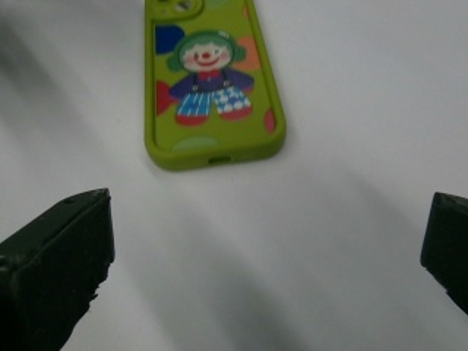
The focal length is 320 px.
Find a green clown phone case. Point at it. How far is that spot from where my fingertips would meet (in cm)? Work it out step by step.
Where the fingertips would meet: at (260, 194), depth: about 11.2 cm
Green clown phone case: at (215, 119), depth: about 17.2 cm
Forward = object depth - fingertip depth = 17.2 - 11.2 = 6.0 cm
Right of the fingertips: about -1.9 cm
Down from the fingertips: about -3.7 cm
Distance = sqrt(forward^2 + right^2 + down^2) = sqrt(6.0^2 + (-1.9)^2 + (-3.7)^2) = 7.3 cm
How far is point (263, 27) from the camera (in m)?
0.221
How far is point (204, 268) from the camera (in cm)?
14.6
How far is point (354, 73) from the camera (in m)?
0.195
